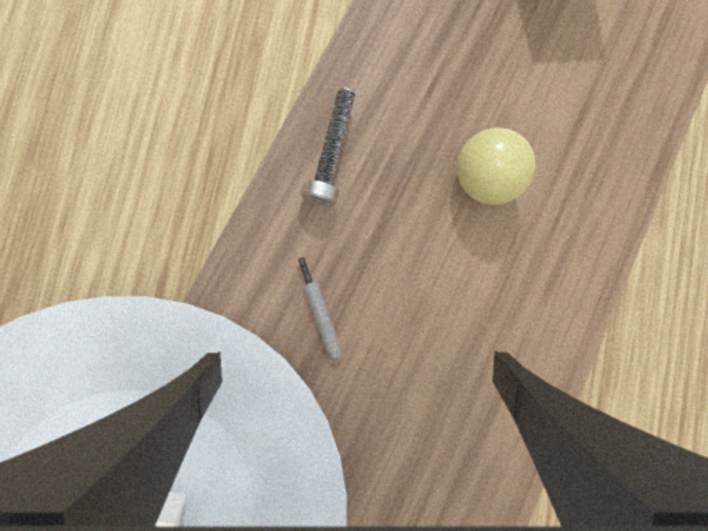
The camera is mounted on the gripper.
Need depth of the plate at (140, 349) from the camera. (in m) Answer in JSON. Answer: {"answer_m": 0.238}
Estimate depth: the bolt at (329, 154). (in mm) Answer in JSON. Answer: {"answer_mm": 261}
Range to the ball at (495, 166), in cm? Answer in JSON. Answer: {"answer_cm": 25.1}
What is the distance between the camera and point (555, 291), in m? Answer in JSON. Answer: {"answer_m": 0.292}
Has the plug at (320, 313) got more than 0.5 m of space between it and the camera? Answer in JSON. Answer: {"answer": false}
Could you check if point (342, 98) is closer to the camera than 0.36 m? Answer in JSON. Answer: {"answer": true}
